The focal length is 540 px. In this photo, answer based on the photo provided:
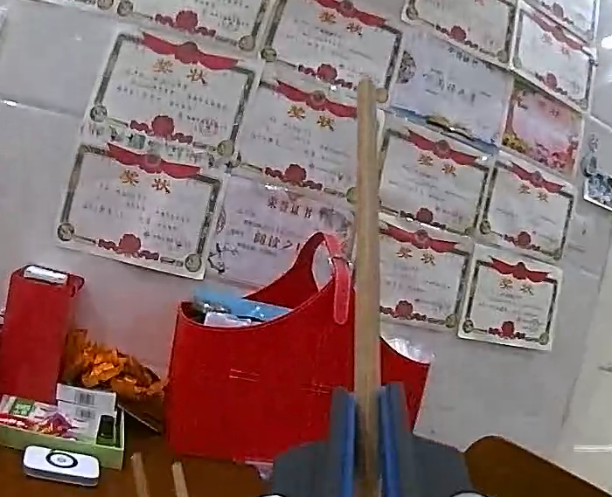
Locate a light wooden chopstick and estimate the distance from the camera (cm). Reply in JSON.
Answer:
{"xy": [368, 252], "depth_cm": 14.7}

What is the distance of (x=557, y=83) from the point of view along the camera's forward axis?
116.8 centimetres

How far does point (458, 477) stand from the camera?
0.089 m

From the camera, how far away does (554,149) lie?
117.6cm

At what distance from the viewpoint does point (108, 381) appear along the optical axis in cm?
78.0

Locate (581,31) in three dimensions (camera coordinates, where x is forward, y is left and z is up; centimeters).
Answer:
(118.7, -70.2, 57.5)

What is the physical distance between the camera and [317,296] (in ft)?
2.585

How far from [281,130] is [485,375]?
703 millimetres

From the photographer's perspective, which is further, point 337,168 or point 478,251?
point 478,251

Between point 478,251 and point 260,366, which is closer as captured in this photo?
point 260,366

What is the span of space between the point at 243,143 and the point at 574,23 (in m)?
0.918

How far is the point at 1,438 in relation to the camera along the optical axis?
588 mm

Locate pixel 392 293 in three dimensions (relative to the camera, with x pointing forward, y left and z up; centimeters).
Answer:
(106.7, -17.4, -9.1)

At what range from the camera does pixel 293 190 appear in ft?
3.250

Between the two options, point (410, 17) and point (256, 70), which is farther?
point (410, 17)

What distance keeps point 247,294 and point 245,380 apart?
228 millimetres

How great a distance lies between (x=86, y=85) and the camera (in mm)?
862

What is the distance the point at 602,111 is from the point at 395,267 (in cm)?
73.3
